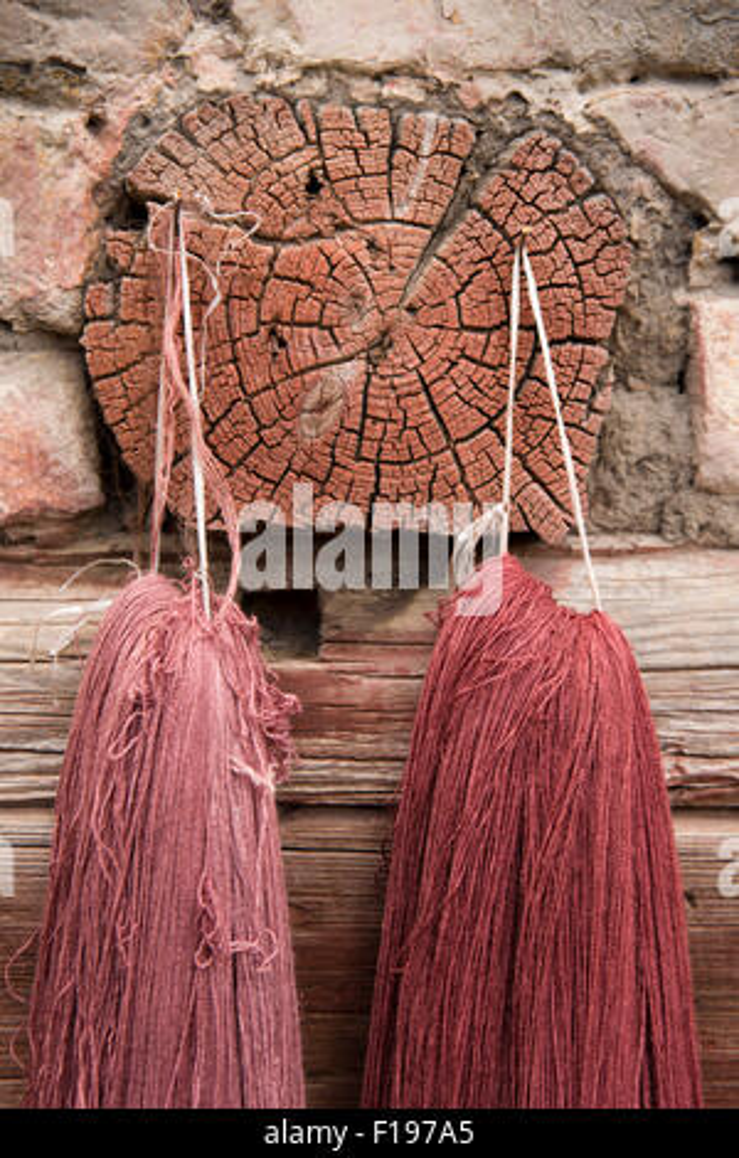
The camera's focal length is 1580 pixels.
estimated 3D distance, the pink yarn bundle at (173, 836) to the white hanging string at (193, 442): 18.7 cm
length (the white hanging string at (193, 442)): 19.7 cm
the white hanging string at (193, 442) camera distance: 75.8 cm
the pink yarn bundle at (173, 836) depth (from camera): 71.4 cm
